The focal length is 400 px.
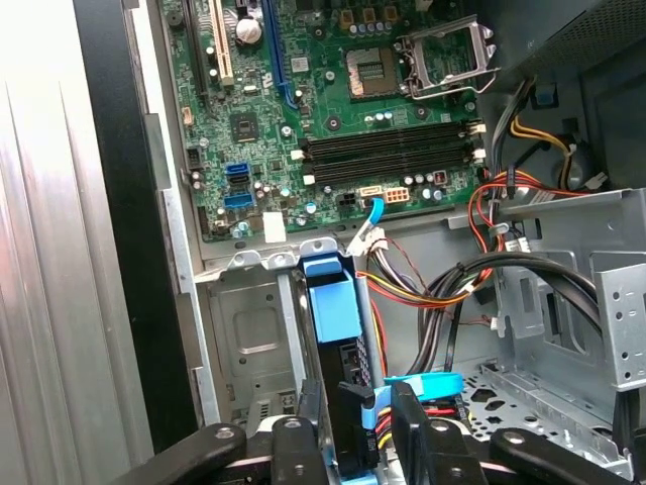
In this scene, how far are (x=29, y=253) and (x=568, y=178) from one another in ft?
1.520

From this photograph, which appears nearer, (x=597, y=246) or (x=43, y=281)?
(x=597, y=246)

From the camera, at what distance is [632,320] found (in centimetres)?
19.9

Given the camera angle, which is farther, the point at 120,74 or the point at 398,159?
the point at 398,159

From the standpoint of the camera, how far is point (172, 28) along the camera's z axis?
1.047 feet

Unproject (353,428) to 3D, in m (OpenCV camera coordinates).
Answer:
(0.015, 0.087, 0.191)

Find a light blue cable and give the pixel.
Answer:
(424, 384)

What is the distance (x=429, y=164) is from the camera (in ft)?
1.099

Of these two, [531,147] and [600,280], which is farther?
[531,147]

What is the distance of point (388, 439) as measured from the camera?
0.624ft

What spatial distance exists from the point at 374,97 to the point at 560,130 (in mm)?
178

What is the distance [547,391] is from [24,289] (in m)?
0.420

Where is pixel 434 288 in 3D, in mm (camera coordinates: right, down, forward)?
(86, 32, 307)

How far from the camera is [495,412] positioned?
0.926ft

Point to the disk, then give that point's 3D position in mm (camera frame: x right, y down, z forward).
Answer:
(338, 345), at (8, 47, 193)

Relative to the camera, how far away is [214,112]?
0.321 metres

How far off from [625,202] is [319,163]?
0.206m

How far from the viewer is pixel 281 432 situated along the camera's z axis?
10.6 centimetres

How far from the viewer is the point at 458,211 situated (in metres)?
0.353
